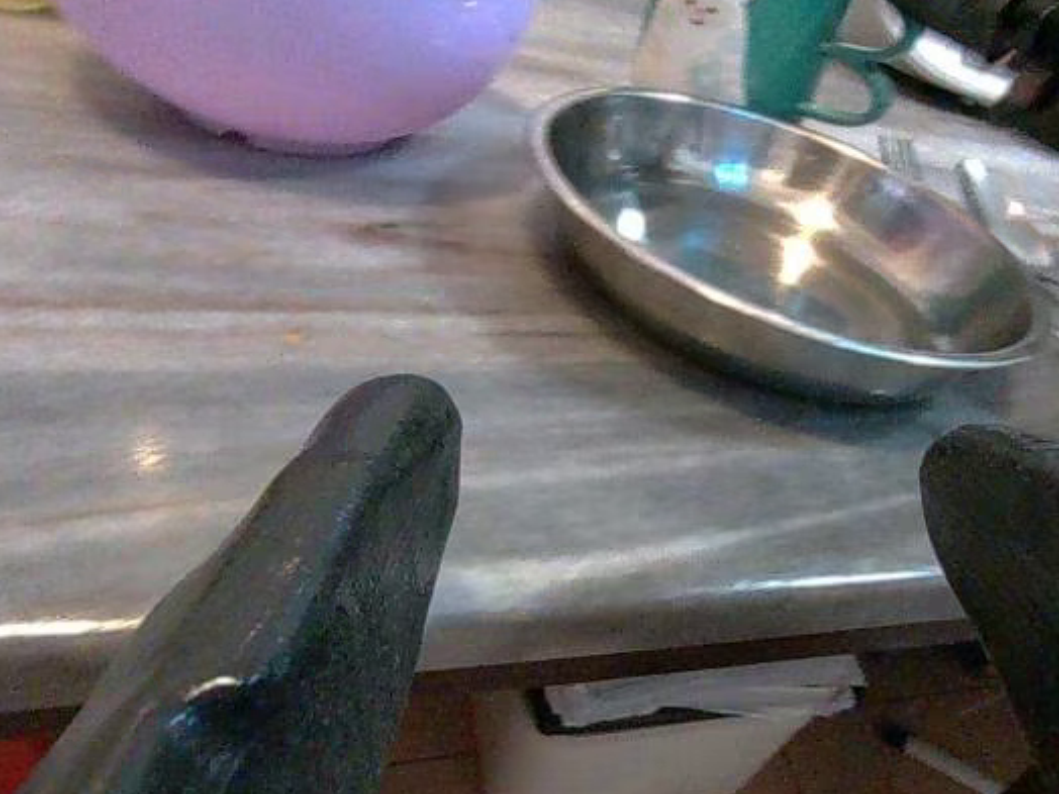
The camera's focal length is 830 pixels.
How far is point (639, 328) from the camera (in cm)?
21.0
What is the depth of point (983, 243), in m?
0.272
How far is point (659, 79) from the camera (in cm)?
32.1
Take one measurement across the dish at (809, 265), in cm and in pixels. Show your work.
Physical size ≈ 13.7 cm
Opposite edges: (545, 177), (1034, 340)
Size in the image = √((1034 - 545)² + (340 - 177)²) = 515 px
